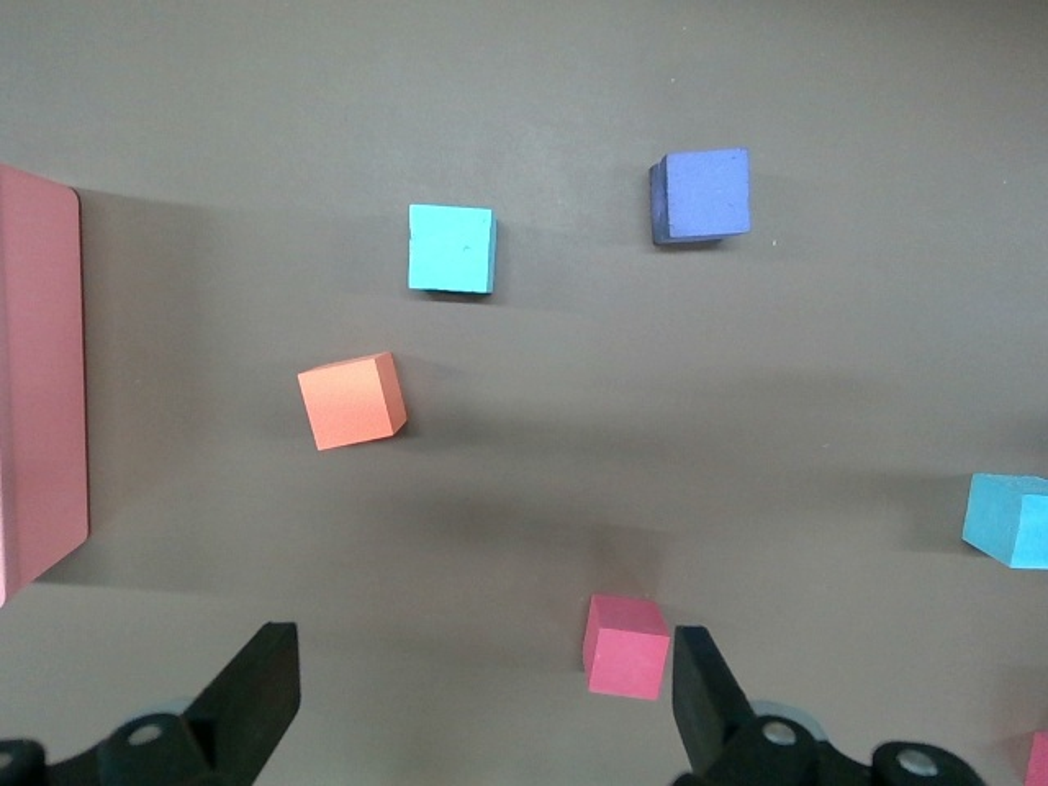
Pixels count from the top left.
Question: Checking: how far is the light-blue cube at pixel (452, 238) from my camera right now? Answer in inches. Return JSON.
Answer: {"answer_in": 18}

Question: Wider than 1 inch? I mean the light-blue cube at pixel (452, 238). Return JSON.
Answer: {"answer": true}

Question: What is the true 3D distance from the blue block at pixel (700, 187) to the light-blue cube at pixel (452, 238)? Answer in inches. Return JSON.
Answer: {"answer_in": 7}

